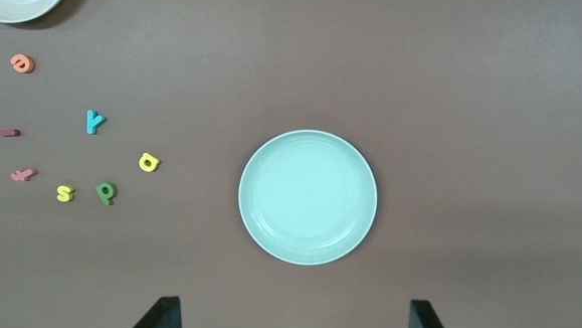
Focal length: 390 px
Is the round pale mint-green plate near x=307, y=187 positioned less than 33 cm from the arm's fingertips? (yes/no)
no
